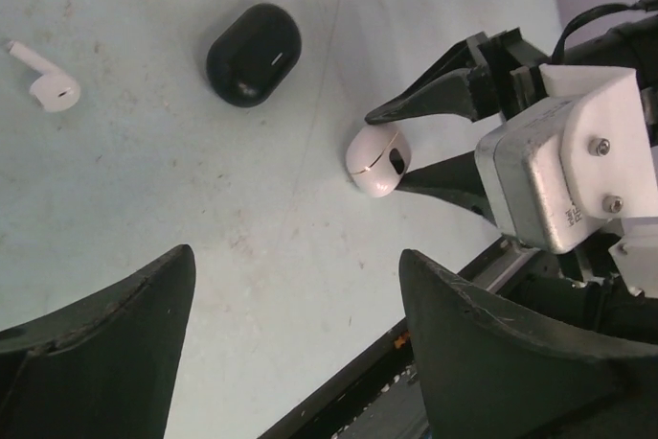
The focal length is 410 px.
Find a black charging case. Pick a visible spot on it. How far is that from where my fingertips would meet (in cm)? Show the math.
Where the fingertips would meet: at (293, 259), depth ≈ 14.9 cm
Black charging case: at (254, 55), depth ≈ 21.5 cm
Forward = object depth - fingertip depth = 21.5 - 14.9 = 6.6 cm
Right of the fingertips ≈ -2.2 cm
Down from the fingertips ≈ -9.9 cm
Total distance = √(forward² + right² + down²) = √(6.6² + (-2.2)² + (-9.9)²) = 12.1 cm
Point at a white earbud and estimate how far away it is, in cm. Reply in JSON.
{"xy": [56, 88], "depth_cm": 16.8}
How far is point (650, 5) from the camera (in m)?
0.183
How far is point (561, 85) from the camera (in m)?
0.148
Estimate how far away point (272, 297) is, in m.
0.242
